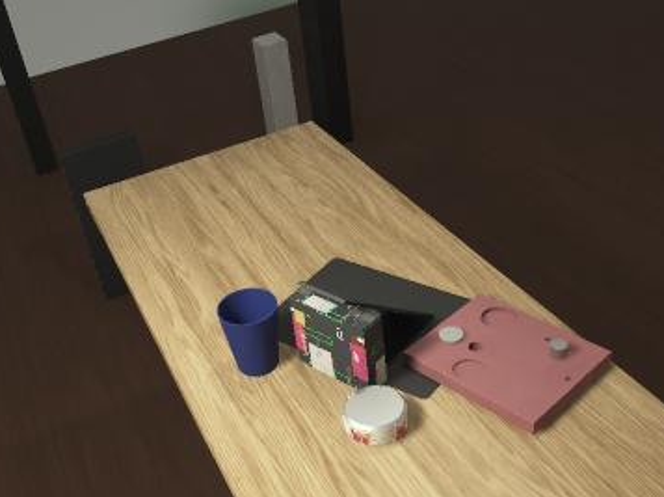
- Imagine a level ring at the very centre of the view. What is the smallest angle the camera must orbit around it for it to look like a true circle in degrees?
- about 57 degrees
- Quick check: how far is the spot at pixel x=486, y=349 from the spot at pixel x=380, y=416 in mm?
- about 204mm
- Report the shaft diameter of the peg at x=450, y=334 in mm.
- about 35mm
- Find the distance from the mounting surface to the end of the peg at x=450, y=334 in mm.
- about 6mm
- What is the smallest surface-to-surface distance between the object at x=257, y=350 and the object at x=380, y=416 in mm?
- about 145mm
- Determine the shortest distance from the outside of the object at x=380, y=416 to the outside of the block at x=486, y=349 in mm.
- about 72mm
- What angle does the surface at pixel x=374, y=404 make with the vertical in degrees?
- about 90 degrees
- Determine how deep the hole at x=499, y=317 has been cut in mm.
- about 8mm
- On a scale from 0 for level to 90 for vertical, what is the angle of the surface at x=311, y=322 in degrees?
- about 90 degrees
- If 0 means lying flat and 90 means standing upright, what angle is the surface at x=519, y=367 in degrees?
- about 0 degrees
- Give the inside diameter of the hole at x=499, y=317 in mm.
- about 53mm
